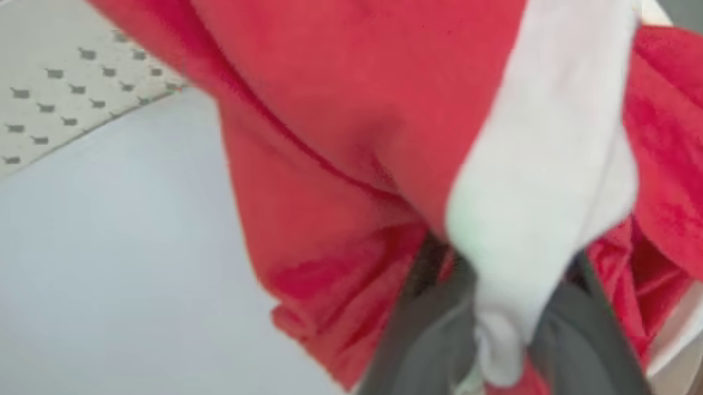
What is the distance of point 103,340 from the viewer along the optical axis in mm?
267

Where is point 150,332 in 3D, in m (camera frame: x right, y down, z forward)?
(-0.079, 0.053, 0.268)

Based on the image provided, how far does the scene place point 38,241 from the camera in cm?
26.0

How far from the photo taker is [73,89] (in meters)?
0.221

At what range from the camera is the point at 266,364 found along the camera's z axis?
272 mm

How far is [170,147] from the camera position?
0.852 feet

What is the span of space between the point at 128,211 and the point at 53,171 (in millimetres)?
31

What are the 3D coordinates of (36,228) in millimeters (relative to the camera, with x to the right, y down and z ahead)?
(-119, 10, 260)

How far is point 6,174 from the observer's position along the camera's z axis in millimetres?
243

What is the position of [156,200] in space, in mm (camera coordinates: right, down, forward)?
(-78, 0, 263)

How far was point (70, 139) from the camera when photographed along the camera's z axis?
248 mm

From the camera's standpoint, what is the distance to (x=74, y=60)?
0.208 metres

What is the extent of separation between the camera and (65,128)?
0.784 feet

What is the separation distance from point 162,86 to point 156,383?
0.394ft

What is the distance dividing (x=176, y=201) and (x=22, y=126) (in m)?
0.062
